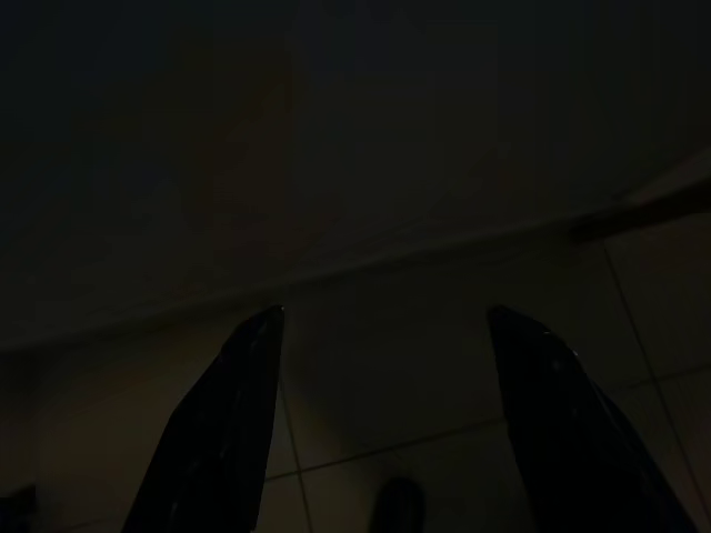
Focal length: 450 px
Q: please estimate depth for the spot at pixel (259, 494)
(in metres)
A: 0.086m
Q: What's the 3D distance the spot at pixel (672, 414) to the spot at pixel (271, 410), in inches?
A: 31.2in
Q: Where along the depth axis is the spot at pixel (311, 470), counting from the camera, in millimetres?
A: 653mm
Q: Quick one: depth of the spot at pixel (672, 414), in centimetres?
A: 67.5cm
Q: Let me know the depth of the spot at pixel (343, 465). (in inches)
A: 25.8in
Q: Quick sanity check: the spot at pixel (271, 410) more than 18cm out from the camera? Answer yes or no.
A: no
